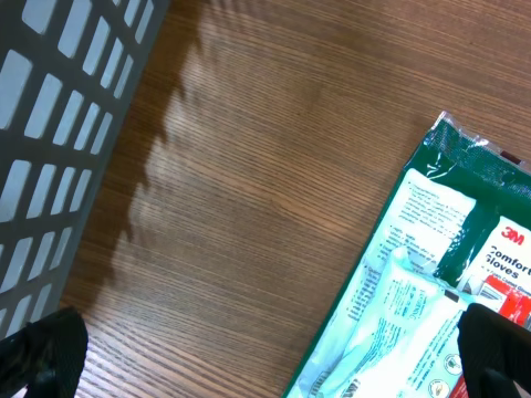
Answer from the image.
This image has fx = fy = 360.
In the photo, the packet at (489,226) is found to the right of the gripper.
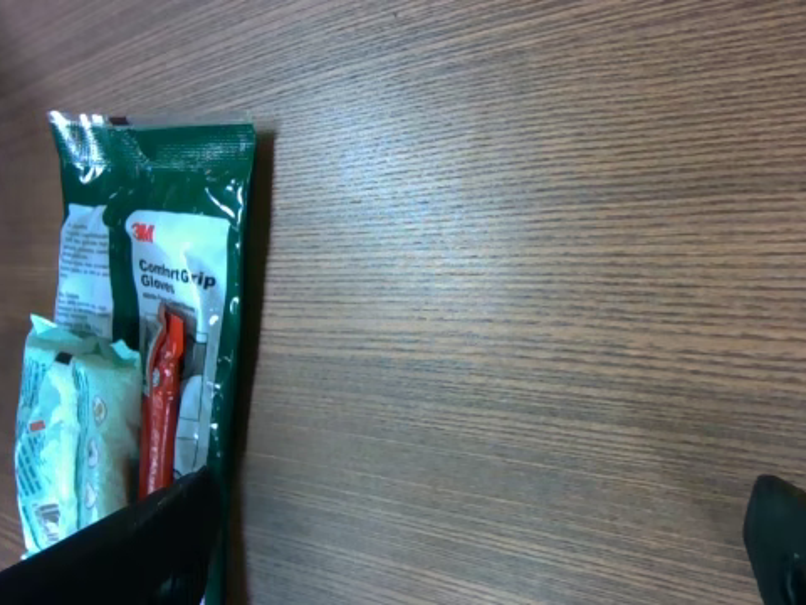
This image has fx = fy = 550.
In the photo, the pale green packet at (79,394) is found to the left of the gripper.
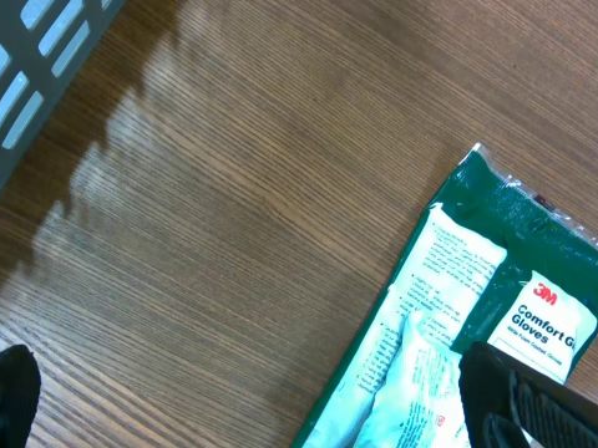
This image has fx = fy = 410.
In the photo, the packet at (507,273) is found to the right of the gripper.
